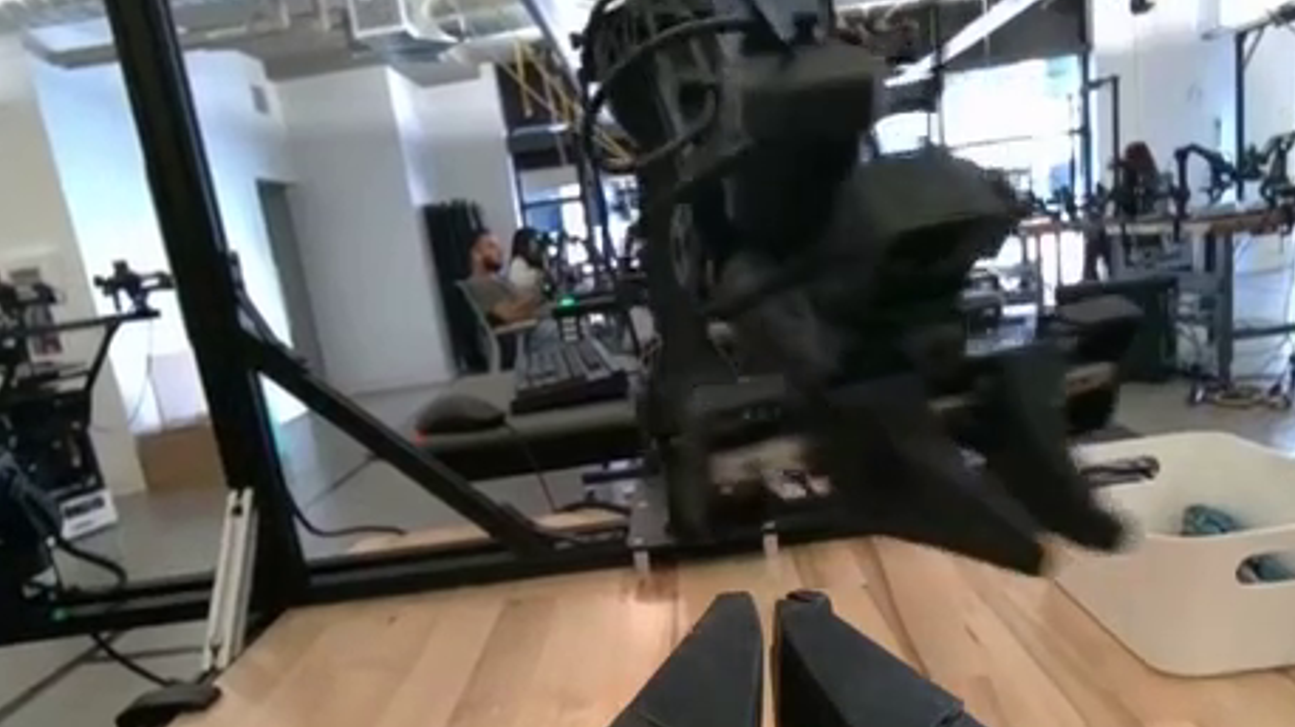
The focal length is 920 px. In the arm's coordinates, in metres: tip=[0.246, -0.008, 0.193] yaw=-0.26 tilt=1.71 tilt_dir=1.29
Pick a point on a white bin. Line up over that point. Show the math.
White bin: pixel (1228, 550)
Where the gripper would land: below the image
Error right in the image ≈ 0.251 m
Error up in the image ≈ 0.338 m
Image right, in the arm's axes = (cos(yaw), sin(yaw)) = (cos(-0.26), sin(-0.26)) = (0.966, -0.257)
Image up, in the arm's axes = (-sin(yaw), cos(yaw)) = (0.257, 0.966)
Move = error right * image right + error up * image up = 0.251 * (0.966, -0.257) + 0.338 * (0.257, 0.966) = (0.329, 0.262) m
Goal = tip + move = (0.246, -0.008) + (0.329, 0.262) = (0.575, 0.254) m
Length of the move = sqrt(0.329^2 + 0.262^2) = 0.421 m
Lined up to begin with (within 0.02 m)? 0.421 >= 0.02, so no
